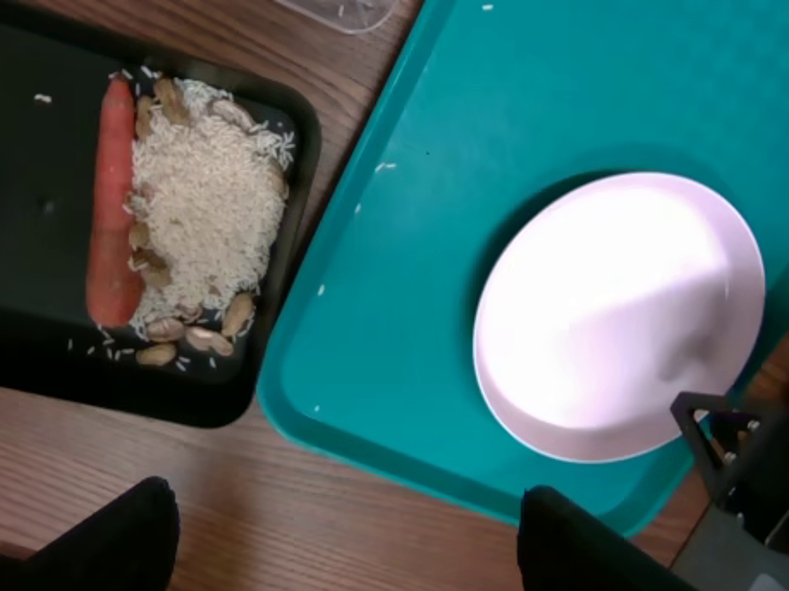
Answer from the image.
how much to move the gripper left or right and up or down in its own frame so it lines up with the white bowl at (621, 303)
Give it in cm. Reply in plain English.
The alignment correction needed for the white bowl at (621, 303) in the gripper frame is 17.2 centimetres right and 7.9 centimetres down.
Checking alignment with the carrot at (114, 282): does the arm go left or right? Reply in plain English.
Relative to my fingers, the carrot is on my left.
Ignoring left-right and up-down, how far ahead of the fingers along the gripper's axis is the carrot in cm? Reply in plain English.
The forward offset of the carrot from the gripper's fingertips along the tool axis is 19.6 centimetres.
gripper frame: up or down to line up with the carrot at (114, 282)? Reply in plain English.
In the gripper frame, the vertical direction toward the carrot at (114, 282) is down.
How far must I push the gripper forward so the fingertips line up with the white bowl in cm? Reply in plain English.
Only counting the approach direction, the white bowl is forward of the fingertip plane by 24.8 centimetres.
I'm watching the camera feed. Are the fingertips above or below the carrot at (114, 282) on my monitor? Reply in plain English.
The fingertips appear below the carrot at (114, 282) in the shot.
